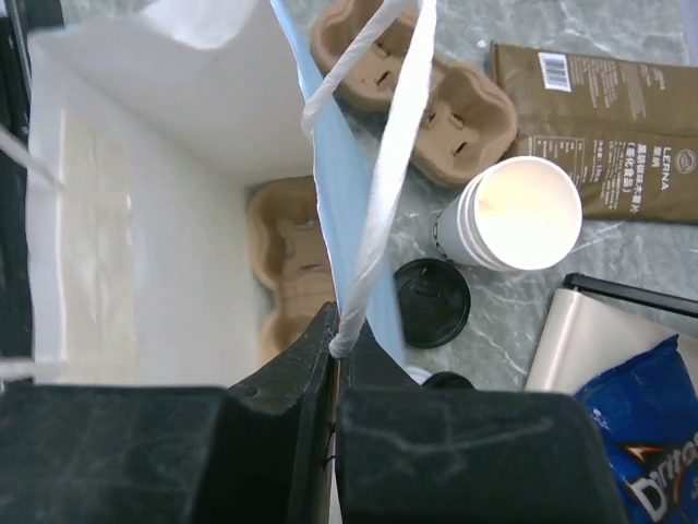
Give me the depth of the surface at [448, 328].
45 cm

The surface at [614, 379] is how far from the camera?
43 cm

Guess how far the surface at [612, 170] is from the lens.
47 cm

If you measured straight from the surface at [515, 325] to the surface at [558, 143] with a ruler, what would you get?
20 cm

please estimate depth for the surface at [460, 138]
45 cm

